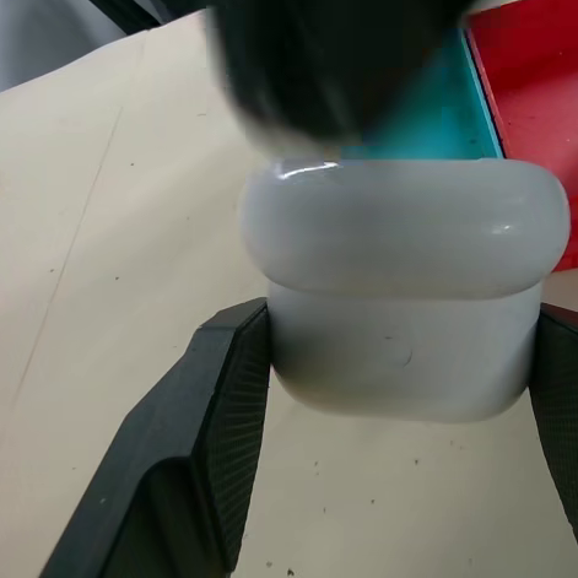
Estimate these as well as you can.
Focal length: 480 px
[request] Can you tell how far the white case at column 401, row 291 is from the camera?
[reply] 3.2 inches.
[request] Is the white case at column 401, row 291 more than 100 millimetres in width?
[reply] Nope.
